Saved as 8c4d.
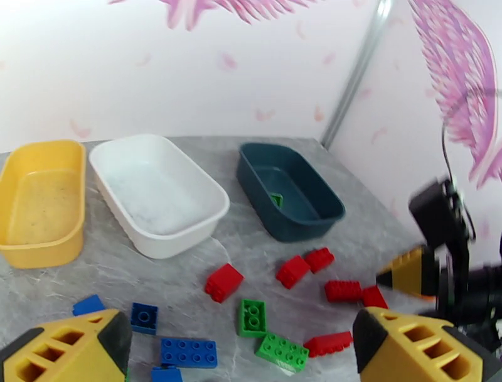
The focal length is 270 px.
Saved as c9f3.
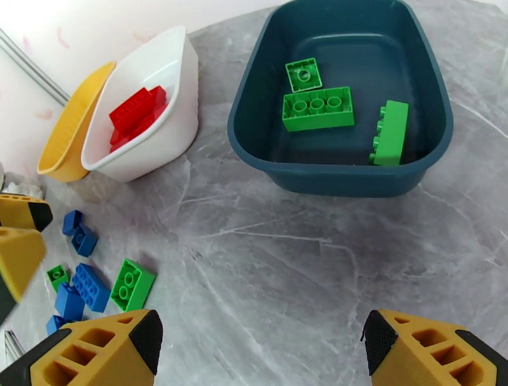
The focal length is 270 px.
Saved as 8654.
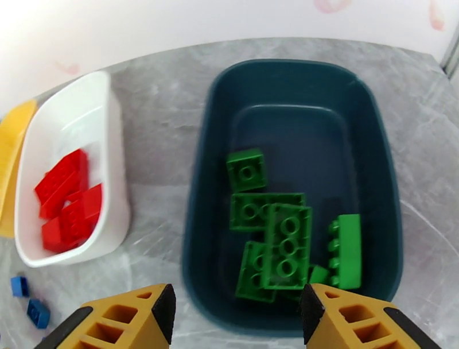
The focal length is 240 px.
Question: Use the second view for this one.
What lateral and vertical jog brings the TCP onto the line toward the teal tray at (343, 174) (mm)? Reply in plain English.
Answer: Shift 45 mm to the right and 27 mm up.

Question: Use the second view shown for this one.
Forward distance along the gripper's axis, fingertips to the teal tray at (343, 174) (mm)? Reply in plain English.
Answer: Around 78 mm forward.

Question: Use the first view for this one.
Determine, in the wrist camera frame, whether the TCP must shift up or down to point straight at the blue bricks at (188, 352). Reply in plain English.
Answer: Down from the camera's view.

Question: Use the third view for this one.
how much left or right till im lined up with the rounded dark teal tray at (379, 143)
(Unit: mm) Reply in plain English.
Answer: It comes to 126 mm to the right.

